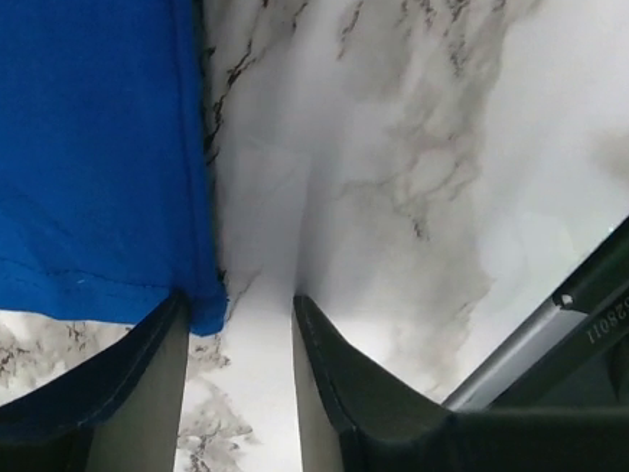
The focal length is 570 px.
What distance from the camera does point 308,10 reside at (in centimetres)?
9.3

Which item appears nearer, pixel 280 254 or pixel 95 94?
pixel 95 94

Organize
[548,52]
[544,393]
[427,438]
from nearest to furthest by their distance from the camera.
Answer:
[427,438]
[548,52]
[544,393]

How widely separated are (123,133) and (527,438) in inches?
3.78

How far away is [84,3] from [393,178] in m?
0.066

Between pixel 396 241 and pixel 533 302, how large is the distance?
0.042m

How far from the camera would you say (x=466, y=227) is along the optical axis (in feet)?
0.419

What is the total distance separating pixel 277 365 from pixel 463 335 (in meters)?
0.055

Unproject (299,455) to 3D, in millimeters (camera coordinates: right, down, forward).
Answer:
(-6, 85, 218)

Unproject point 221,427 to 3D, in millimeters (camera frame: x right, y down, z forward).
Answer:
(-34, 70, 204)

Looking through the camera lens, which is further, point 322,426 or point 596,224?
point 596,224

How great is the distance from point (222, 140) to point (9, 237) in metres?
0.061

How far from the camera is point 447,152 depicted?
0.113 meters

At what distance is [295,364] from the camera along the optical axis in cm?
16.0

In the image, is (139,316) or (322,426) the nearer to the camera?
(322,426)

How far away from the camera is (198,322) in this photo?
15.1 cm

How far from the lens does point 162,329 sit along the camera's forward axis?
11.3 centimetres

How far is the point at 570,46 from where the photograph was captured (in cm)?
9.7

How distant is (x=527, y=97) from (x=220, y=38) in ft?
0.182

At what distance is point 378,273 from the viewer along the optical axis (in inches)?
5.51

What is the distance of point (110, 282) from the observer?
0.141 metres

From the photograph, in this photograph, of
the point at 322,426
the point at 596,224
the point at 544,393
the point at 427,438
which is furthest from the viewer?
the point at 544,393

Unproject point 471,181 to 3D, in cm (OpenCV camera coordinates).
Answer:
(3.2, -1.1, 11.8)
